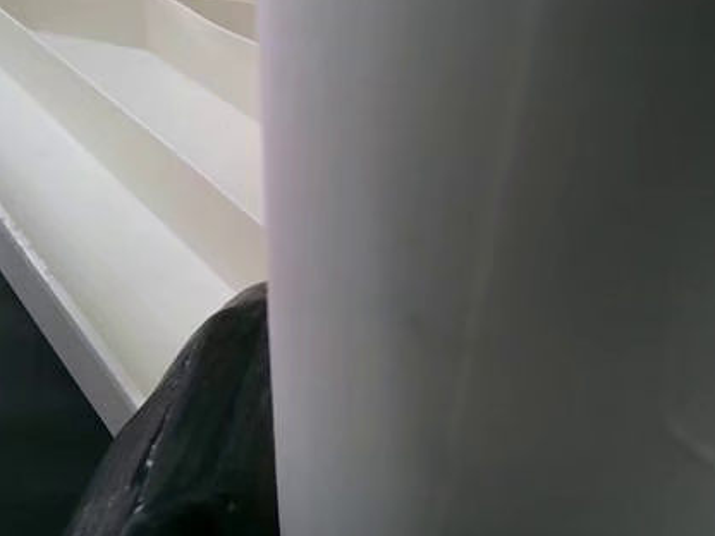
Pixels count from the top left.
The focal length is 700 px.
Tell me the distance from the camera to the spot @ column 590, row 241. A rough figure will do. 0.05 m or so.
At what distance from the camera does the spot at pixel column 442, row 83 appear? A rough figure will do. Around 0.05 m.
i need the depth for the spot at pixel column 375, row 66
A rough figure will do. It's roughly 0.05 m from the lens.
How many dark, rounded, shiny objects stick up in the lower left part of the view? There is one.
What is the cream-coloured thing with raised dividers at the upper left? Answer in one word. Tray
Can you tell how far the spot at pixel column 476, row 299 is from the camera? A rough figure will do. Looks like 0.05 m.
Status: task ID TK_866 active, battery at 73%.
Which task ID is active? TK_866
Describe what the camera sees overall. A smooth grey-white surface very close to the camera blocks most of the view on the right. On the left there is a cream-coloured tray-like object with raised dividers, and a dark, shiny, rounded shape rises in front of it from the bottom. The lower left corner is very dark.
